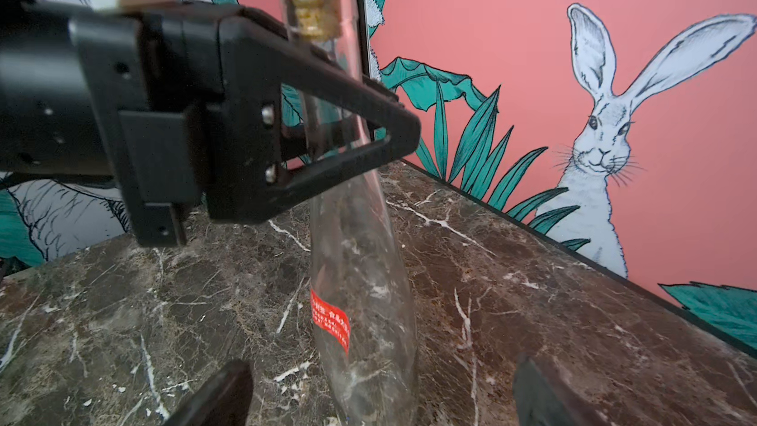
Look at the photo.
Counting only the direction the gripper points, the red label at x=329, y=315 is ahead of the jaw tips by 6.5 cm.
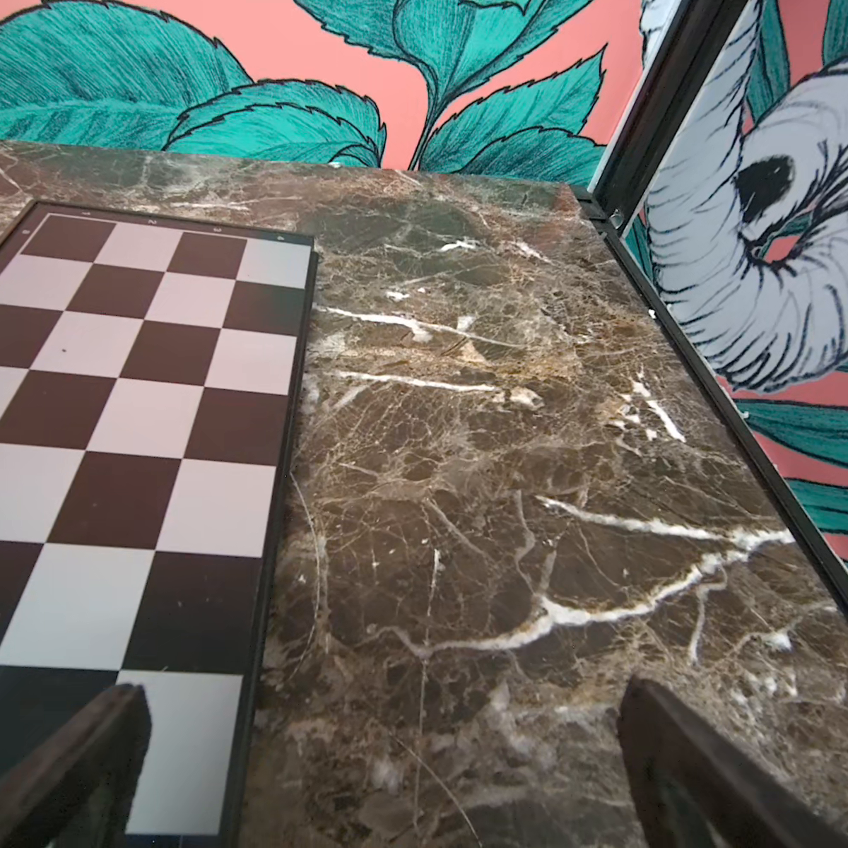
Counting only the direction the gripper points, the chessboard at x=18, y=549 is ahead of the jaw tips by 4.7 cm.
